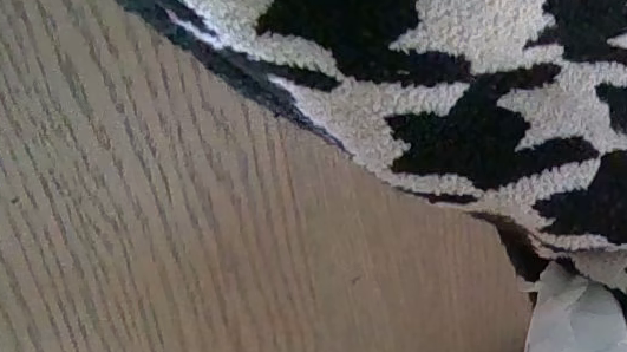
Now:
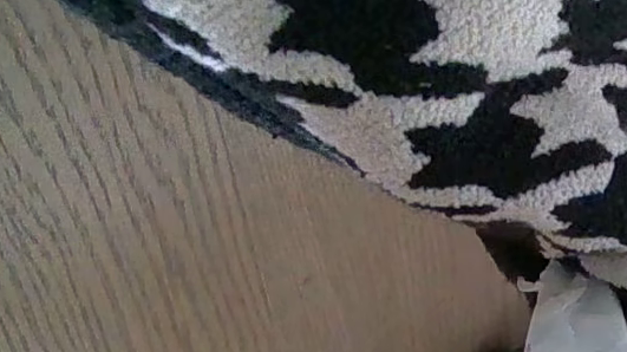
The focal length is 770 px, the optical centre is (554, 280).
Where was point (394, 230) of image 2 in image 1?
[440, 234]
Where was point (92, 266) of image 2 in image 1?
[151, 258]
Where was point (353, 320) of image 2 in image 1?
[398, 322]
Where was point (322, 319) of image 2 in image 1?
[368, 320]
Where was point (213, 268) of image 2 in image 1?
[265, 265]
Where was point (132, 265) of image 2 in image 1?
[189, 258]
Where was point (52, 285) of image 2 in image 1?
[112, 275]
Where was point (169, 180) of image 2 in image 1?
[228, 177]
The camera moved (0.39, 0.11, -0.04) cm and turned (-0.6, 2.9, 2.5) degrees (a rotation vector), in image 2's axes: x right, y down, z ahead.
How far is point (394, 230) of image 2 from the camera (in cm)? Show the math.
Match in image 1: (440, 234)
Lens distortion: small
Corrected for the turn = (440, 234) rotated by (0.6, -2.9, -2.5) degrees = (398, 231)
Shift in x = 398 - 394 = 4 px, too small to triangulate
Depth by eye ~ 43.8 cm
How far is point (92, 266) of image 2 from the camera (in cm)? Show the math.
Match in image 1: (151, 258)
Lens distortion: small
Corrected for the turn = (151, 258) rotated by (0.6, -2.9, -2.5) degrees = (99, 268)
Shift in x = 99 - 92 = 7 px, too small to triangulate
Depth by eye ~ 33.9 cm
